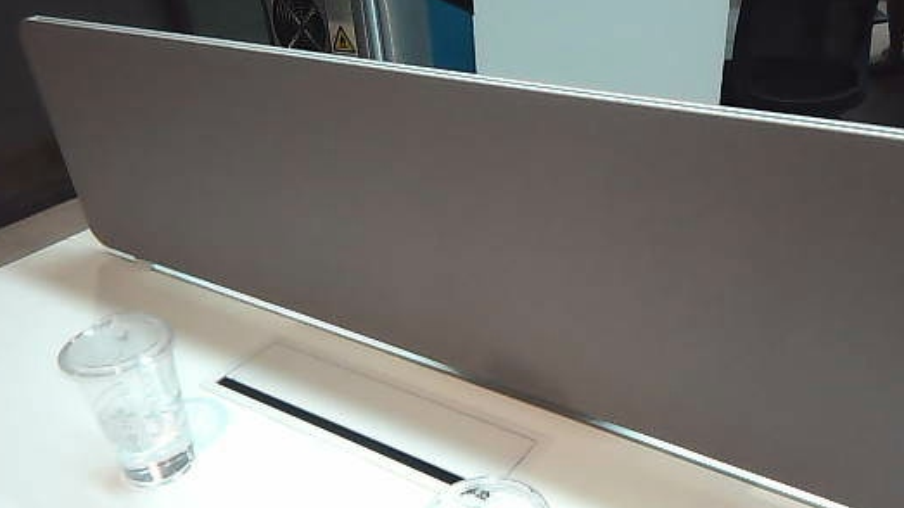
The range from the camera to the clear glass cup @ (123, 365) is 27.0 in.
